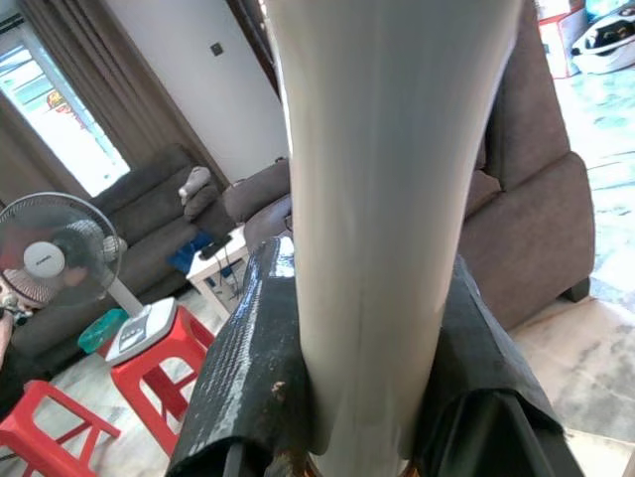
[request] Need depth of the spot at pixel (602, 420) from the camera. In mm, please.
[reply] 808
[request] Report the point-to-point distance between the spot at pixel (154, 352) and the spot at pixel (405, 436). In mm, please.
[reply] 1234
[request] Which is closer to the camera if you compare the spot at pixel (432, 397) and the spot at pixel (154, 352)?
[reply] spot at pixel (432, 397)
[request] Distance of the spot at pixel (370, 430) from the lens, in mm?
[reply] 62
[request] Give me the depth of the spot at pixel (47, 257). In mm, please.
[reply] 1001
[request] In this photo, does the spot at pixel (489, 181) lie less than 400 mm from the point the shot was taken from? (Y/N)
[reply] N.
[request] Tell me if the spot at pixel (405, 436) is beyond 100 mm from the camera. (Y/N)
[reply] N.
